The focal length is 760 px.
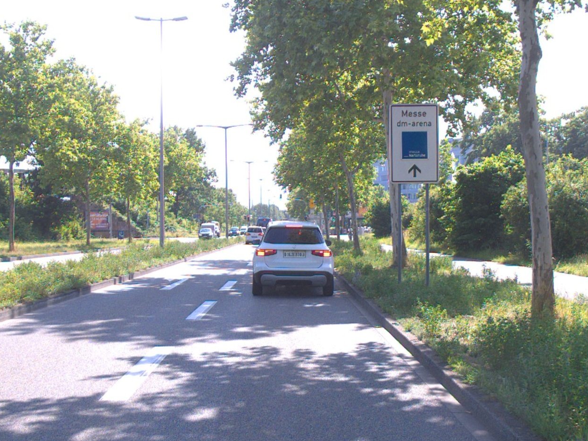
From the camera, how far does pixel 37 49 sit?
127ft

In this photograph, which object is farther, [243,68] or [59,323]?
[243,68]

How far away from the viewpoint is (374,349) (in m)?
9.59

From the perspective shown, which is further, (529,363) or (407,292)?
(407,292)

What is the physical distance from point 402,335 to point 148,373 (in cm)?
383

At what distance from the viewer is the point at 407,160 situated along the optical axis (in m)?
17.2

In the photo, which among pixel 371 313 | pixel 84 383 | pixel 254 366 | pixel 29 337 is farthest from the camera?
pixel 371 313

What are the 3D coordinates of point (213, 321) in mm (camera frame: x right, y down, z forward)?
(-1295, 1549, 12209)

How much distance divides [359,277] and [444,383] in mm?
10767

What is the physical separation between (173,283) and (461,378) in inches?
564

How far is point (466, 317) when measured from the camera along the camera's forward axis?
450 inches

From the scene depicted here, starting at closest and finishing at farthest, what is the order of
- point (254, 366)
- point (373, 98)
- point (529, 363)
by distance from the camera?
point (529, 363), point (254, 366), point (373, 98)

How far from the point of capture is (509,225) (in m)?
34.3

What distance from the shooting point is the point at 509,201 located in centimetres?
3386

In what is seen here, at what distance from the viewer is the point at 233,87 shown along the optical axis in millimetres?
23716

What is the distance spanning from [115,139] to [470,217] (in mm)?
27186

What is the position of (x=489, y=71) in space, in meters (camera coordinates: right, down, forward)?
(5.96, -4.32, 23.15)

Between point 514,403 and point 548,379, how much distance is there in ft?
2.69

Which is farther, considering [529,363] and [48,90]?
[48,90]

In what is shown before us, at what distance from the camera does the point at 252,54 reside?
2342 cm

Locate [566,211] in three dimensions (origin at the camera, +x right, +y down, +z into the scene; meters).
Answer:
(10.37, -0.34, 28.96)

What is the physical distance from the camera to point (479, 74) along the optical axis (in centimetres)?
2333

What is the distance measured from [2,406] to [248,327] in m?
5.53
